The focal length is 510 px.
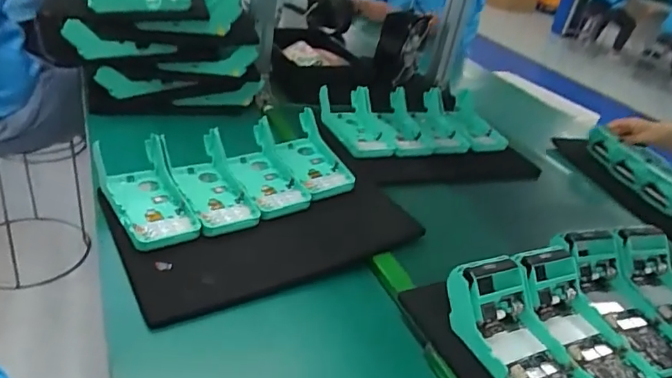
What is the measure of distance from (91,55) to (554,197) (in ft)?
2.616

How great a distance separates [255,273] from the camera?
0.558m

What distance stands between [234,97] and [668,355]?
2.446 feet

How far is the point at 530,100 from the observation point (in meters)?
1.422

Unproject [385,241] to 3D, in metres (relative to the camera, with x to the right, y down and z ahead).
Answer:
(0.059, 0.063, 0.614)

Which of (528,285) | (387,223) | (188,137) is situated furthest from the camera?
(188,137)

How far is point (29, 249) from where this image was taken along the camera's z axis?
1.625 m

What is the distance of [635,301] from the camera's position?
1.937 ft

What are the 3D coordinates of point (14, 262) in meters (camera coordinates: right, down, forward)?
(-0.961, 0.219, 1.523)

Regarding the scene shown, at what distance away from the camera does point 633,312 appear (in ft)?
1.851

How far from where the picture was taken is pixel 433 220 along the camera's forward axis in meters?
0.833

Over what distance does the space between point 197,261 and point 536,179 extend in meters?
0.618

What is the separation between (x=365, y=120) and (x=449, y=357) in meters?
0.533

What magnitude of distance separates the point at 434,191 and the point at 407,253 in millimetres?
114

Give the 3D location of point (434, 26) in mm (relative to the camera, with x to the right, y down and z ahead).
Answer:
(226, -374, 1169)

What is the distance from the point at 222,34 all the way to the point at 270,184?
0.297 metres

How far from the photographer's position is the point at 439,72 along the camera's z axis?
4.099ft

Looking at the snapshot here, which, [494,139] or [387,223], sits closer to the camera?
[387,223]

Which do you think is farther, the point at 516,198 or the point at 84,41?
the point at 516,198

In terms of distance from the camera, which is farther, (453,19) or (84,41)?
(453,19)

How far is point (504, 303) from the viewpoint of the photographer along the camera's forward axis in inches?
19.95

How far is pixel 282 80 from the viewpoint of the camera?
1.073 metres

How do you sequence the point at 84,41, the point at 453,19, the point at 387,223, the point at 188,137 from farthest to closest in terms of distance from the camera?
1. the point at 453,19
2. the point at 188,137
3. the point at 84,41
4. the point at 387,223
